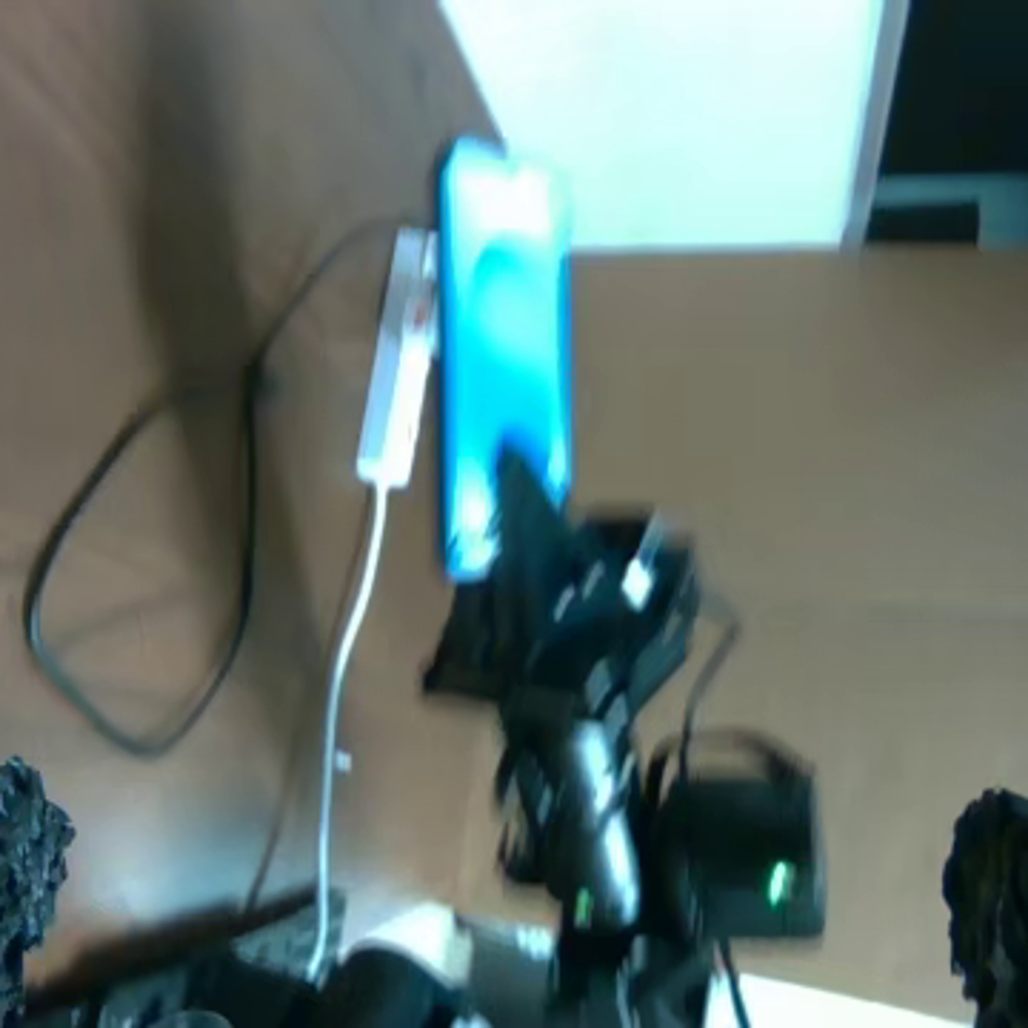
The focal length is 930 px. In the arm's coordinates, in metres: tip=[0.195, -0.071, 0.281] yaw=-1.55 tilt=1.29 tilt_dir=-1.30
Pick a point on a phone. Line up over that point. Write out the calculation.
Phone: pixel (506, 209)
Where the gripper would land: left of the image
Error right in the image ~ 0.282 m
Error up in the image ~ 0.092 m
Image right, in the arm's axes = (cos(yaw), sin(yaw)) = (cos(-1.55), sin(-1.55)) = (0.021, -1.000)
Image up, in the arm's axes = (-sin(yaw), cos(yaw)) = (1.000, 0.021)
Move = error right * image right + error up * image up = 0.282 * (0.021, -1.000) + 0.092 * (1.000, 0.021) = (0.098, -0.280) m
Goal = tip + move = (0.195, -0.071) + (0.098, -0.280) = (0.293, -0.351) m
Distance to move = sqrt(0.098**2 + (-0.280)**2) = 0.297 m
Lined up to begin with (within 0.02 m)? 0.297 >= 0.02, so no
